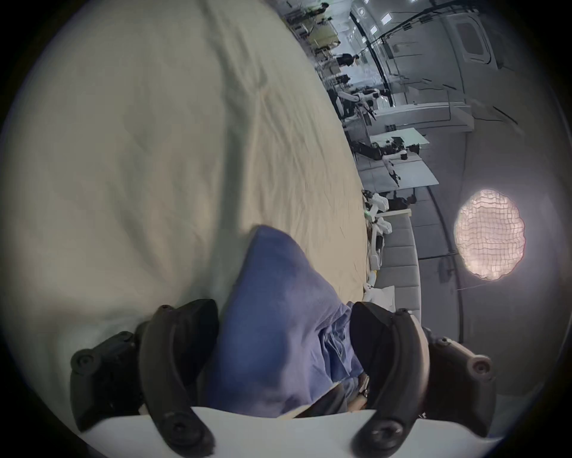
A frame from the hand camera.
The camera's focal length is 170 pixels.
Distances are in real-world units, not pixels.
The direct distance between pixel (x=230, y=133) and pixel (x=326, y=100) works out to 26.1 in.
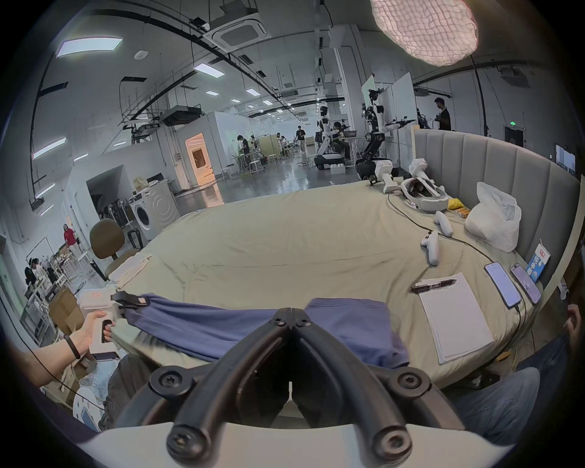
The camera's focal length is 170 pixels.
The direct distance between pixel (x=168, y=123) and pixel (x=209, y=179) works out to 124.9 in.
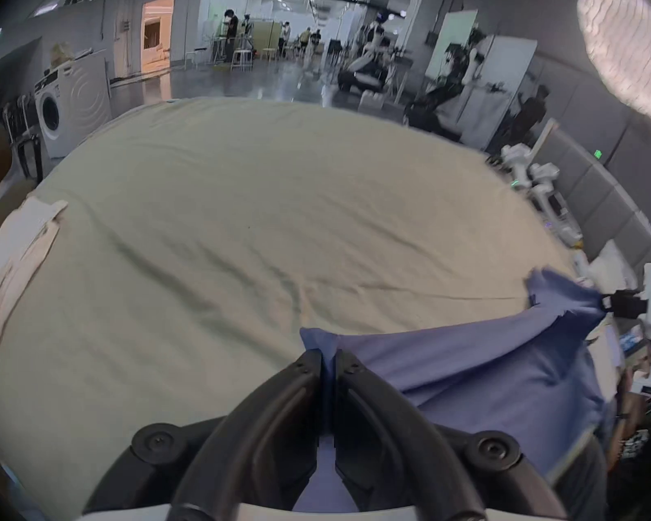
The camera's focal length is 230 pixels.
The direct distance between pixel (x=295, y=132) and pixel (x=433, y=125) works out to 89.5 in.
